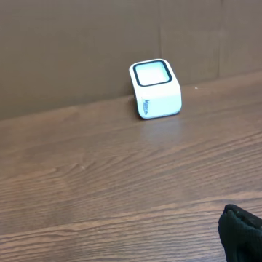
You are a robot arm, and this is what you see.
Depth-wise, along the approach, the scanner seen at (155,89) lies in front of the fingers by fifteen inches.
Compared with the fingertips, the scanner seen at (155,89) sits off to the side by four inches right.
